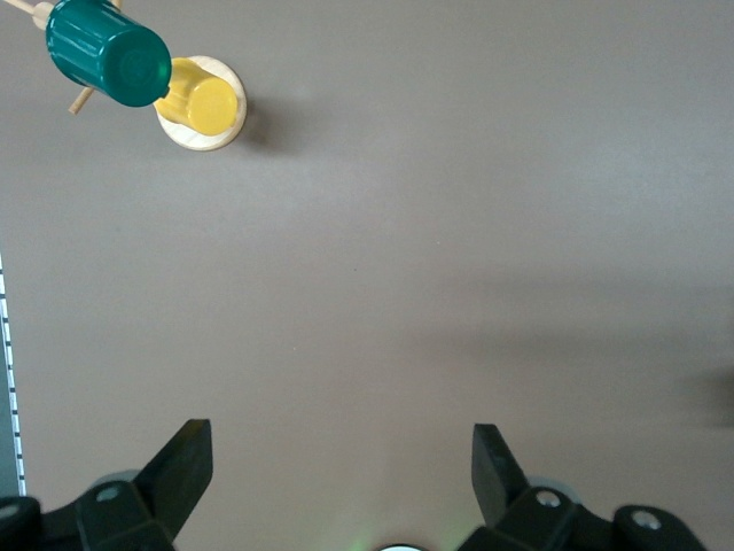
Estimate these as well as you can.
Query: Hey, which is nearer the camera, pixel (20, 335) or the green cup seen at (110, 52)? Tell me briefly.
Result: It looks like the green cup seen at (110, 52) is nearer.
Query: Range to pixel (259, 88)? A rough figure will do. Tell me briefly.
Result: It's 641 mm away.
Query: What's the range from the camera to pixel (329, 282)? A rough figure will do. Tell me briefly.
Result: About 675 mm.
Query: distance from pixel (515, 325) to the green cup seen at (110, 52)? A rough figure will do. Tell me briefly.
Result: Approximately 583 mm.
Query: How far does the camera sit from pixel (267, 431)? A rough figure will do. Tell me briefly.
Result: Its depth is about 717 mm.
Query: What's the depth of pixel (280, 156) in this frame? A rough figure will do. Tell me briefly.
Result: It's roughly 653 mm from the lens.
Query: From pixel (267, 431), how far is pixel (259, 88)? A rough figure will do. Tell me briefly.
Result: My estimate is 526 mm.
